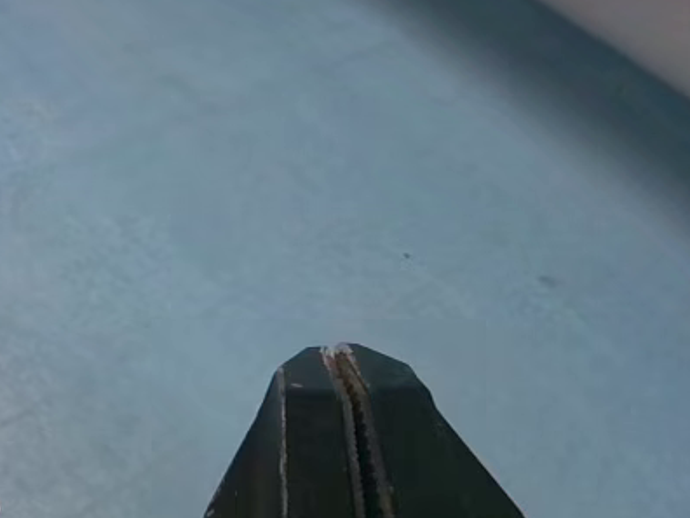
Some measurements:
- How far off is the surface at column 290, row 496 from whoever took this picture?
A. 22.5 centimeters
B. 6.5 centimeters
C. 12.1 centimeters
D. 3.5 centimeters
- B
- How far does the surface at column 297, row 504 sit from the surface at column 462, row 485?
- 1.7 centimeters
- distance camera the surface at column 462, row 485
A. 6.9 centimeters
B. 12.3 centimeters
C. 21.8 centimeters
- A
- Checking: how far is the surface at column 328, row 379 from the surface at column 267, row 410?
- 0.9 centimeters
